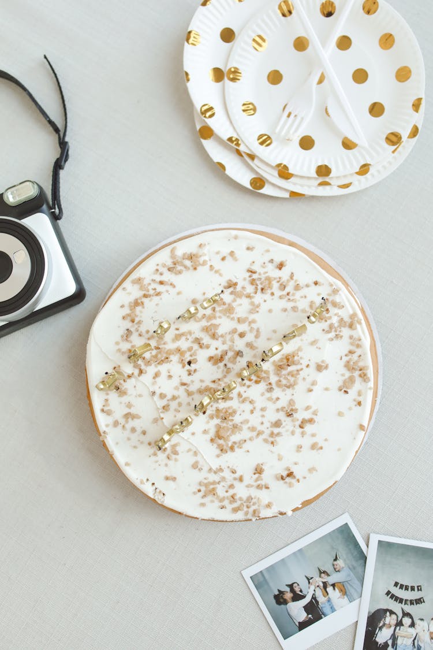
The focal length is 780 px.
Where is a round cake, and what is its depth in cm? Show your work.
Position in the image: (231, 374)
Endpoints: (224, 229), (242, 517)
Size in the image = √((242 − 224)² + (517 − 229)²) = 289 px
Real size ≈ 24.4 cm
Distance = focal length × real size / size in the image = 780 × 24.4 / 289 = 65.9 cm
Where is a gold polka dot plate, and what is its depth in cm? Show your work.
Position in the image: (338, 182)
Endpoints: (266, 181), (410, 151)
Size in the image = √((410 − 266)² + (181 − 151)²) = 147 px
Real size ≈ 13.1 cm
Distance = focal length × real size / size in the image = 780 × 13.1 / 147 = 69.5 cm
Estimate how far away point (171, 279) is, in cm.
66.0
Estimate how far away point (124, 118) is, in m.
0.722
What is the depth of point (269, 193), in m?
0.701
